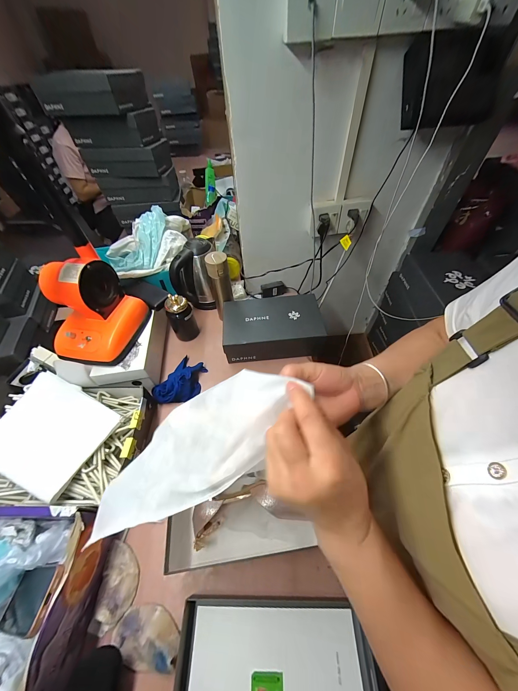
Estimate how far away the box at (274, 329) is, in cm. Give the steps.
Endpoints: (222, 332), (324, 324)
Actual span ≈ 32.2 cm
Span in the image = sqrt((324 - 222)^2 + (332 - 324)^2) = 102 px
Focal length ≈ 240 px
Depth = focal length * actual span / span in the image = 240 * 32.2 / 102 = 75.8 cm
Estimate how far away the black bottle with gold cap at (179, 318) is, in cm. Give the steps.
Endpoints: (174, 295), (189, 341)
Actual span ≈ 15.6 cm
Span in the image = sqrt((189 - 174)^2 + (341 - 295)^2) = 48 px
Depth = focal length * actual span / span in the image = 240 * 15.6 / 48 = 78.0 cm
